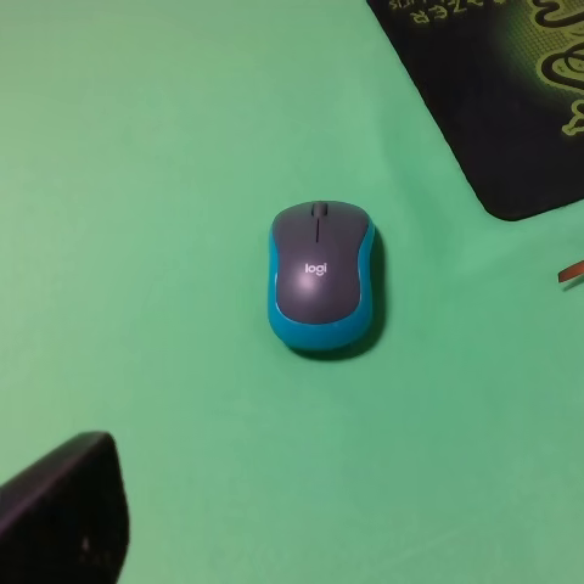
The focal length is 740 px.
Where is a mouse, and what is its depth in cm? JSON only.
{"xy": [320, 288], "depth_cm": 37.4}
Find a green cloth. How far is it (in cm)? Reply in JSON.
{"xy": [526, 432], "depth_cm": 37.0}
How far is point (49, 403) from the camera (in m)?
0.381
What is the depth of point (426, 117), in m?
0.486
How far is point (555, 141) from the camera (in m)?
0.472
